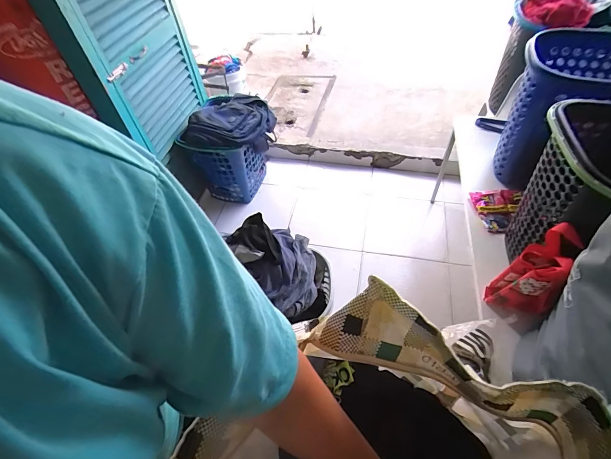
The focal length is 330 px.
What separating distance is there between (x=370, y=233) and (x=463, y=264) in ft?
1.647

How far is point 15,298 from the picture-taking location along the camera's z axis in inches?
5.28

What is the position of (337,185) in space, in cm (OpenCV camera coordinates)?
(18.2, -25.3, 187.5)

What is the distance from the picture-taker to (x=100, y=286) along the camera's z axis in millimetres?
159

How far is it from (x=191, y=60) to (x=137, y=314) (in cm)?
165.6

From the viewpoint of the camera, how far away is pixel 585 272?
1.605ft

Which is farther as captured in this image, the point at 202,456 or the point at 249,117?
the point at 249,117

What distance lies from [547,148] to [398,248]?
1006 mm

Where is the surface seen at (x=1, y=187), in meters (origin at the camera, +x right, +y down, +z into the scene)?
(-0.123, -0.017, 0.132)

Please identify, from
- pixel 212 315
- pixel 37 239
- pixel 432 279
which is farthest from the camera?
pixel 432 279

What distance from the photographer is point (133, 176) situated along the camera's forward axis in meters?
0.176

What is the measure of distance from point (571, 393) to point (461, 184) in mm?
1591

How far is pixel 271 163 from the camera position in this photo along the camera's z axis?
1.962 m

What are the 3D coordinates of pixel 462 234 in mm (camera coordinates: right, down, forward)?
(798, 26, 1661)

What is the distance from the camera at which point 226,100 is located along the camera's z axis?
5.497 feet

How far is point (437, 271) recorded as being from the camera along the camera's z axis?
148.5cm

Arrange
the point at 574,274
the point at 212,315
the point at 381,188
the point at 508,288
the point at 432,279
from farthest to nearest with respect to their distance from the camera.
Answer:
the point at 381,188
the point at 432,279
the point at 508,288
the point at 574,274
the point at 212,315

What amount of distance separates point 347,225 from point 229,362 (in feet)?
5.313

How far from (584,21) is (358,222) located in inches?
46.42

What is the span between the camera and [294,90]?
2.461m

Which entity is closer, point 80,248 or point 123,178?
point 80,248

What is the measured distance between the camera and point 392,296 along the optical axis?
1.307ft

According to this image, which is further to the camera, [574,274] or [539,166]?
[539,166]
